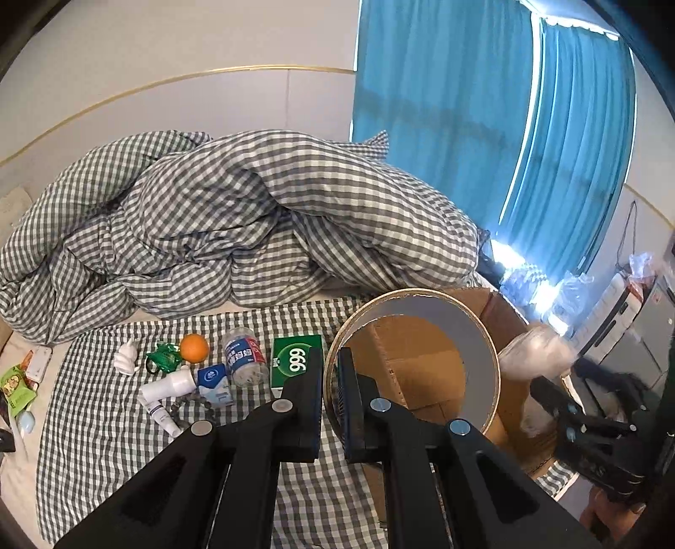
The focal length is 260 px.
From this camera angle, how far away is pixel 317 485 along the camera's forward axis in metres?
0.282

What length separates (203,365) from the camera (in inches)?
16.71

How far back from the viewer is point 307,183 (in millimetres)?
360

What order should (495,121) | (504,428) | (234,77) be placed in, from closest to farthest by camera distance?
(504,428)
(234,77)
(495,121)

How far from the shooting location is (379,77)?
1.027m

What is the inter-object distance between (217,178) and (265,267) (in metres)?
0.205

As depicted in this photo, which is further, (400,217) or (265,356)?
(265,356)

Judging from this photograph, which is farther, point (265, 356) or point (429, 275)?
point (265, 356)

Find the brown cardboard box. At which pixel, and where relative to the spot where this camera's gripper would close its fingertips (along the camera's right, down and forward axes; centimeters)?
(502, 308), offset (28.8, -0.3, 22.9)

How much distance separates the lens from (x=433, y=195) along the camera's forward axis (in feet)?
1.506

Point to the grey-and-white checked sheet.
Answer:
(101, 422)

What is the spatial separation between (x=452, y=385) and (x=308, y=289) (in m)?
0.336

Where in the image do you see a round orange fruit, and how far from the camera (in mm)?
(194,347), 413 mm

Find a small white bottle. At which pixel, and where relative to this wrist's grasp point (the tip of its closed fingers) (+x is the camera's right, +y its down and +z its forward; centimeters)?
(167, 387), offset (-26.1, 12.4, 21.4)

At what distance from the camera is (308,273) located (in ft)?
1.742

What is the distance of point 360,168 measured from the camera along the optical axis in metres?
0.353

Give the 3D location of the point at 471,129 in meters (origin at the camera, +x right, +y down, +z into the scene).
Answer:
(0.987, -1.096, 1.343)

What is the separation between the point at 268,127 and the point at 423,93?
3.018ft

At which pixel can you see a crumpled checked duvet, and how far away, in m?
[253,211], 0.433 m

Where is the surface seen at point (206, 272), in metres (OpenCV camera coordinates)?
(-0.244, -0.034, 0.482)

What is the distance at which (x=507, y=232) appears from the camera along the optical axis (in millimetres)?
1935

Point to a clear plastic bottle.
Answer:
(243, 359)

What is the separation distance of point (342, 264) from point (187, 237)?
0.287 meters
